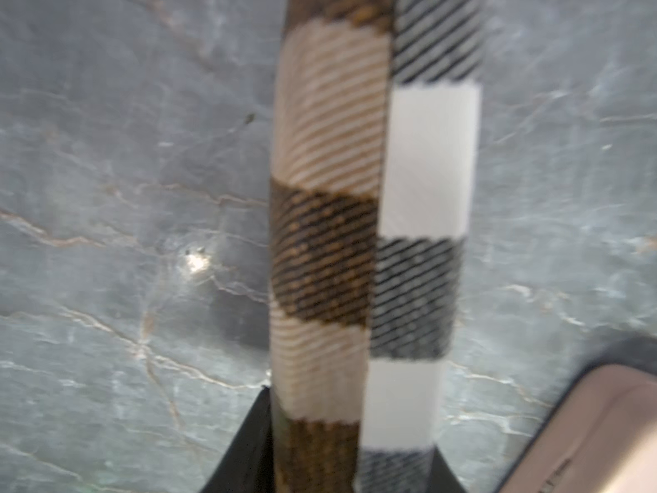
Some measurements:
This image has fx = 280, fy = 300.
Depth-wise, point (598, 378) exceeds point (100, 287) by 0.029 metres.
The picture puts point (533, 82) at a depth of 0.095 metres.
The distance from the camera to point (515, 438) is 0.144 metres.
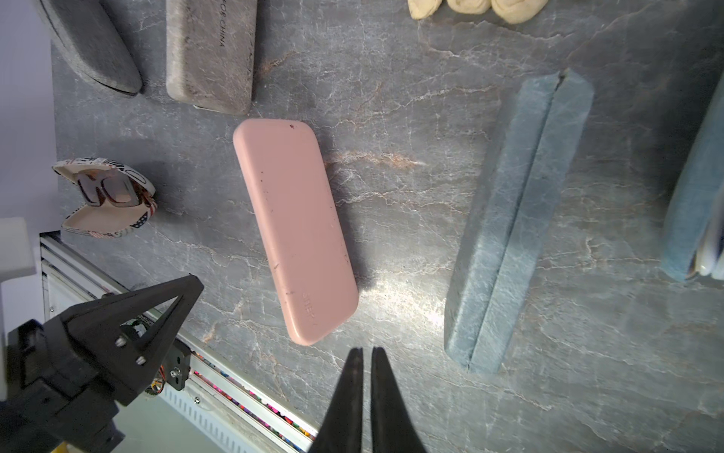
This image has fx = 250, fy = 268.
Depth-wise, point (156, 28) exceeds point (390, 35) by 0.087 metres.
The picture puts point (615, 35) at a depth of 0.161 metres.
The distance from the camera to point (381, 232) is 0.234 metres.
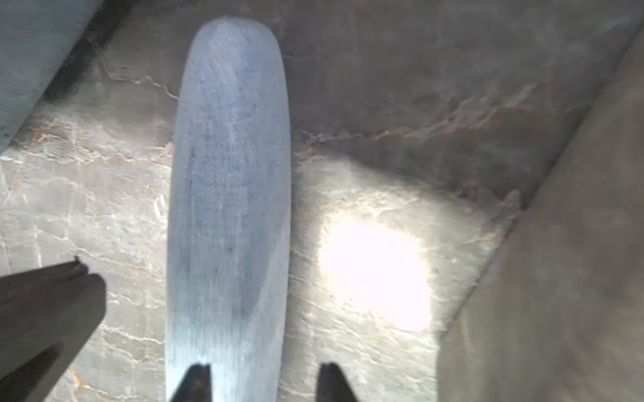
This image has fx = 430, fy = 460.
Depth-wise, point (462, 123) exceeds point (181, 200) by 0.040 metres.
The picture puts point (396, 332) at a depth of 0.172 metres.
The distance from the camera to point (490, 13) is 0.135 metres.
